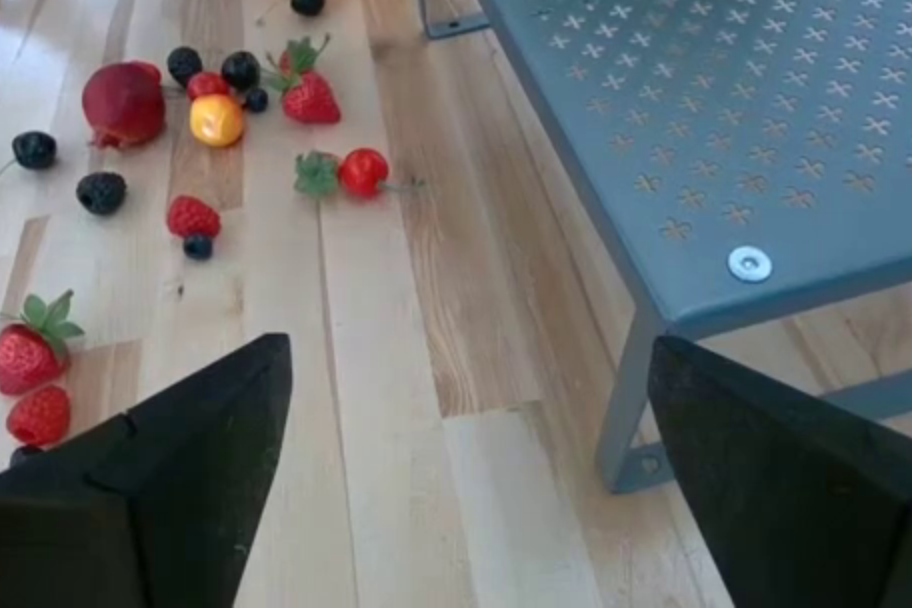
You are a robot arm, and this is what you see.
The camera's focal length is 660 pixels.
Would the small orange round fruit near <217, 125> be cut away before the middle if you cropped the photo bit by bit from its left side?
Yes.

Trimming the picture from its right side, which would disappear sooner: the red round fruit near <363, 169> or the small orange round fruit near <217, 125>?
The red round fruit.

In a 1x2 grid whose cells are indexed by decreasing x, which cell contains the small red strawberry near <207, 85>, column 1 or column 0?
Column 1.

